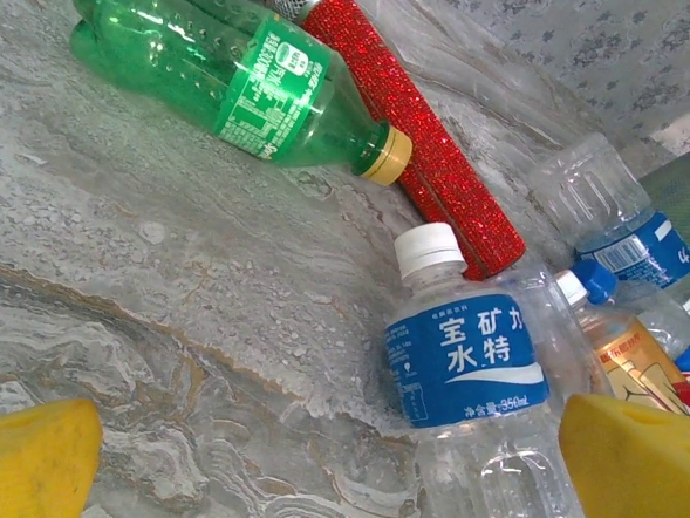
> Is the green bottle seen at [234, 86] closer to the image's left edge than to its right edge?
yes
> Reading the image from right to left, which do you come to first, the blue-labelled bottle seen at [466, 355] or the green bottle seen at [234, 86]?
the blue-labelled bottle
